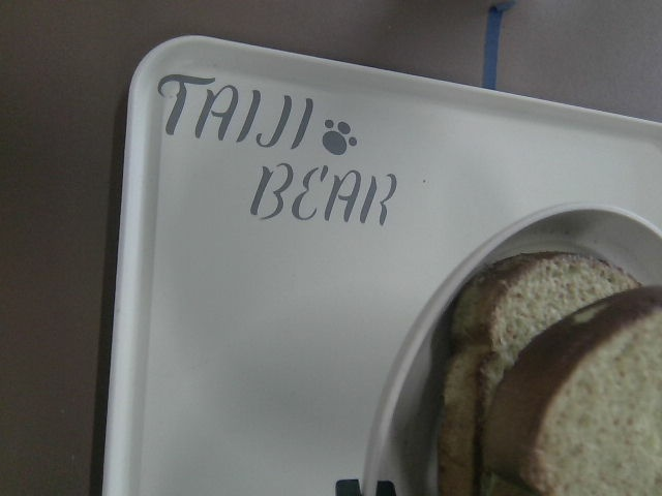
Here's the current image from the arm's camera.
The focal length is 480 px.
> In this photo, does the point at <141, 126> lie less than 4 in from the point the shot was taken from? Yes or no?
no
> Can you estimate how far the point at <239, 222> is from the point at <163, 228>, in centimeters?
3.7 cm
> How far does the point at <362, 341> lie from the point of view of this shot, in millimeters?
269 mm
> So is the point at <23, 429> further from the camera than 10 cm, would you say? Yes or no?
yes
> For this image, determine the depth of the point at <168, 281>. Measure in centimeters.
23.9 cm
